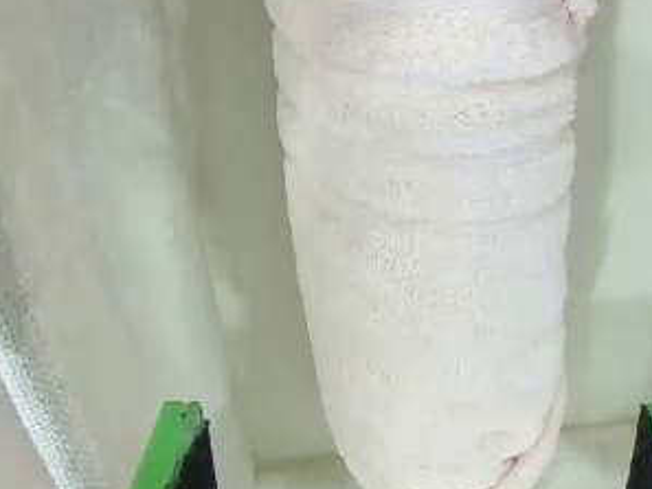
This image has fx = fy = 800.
**Give me the depth of the point at (183, 419). Report lengths in centimeters.**
13.6

**Give me the depth of the pale pink towel @ (426, 176). Report lengths in centimeters.**
18.0

**Give me the depth of the point at (378, 7). Report lengths in centimeters.**
16.3

**Give me the depth of the point at (156, 292). Report lengths in centimeters.**
24.5

**Give me the depth of the point at (152, 367). Report lengths in centimeters.**
24.3

**Give me the depth of the point at (225, 165). Report lengths in centimeters.**
25.9

**the depth at the point at (587, 428) (centimeters)?**
32.8

**Report the point-to-point distance between the pale pink towel @ (426, 176) and the point at (225, 165). Report lengths in centimeters.**
9.8

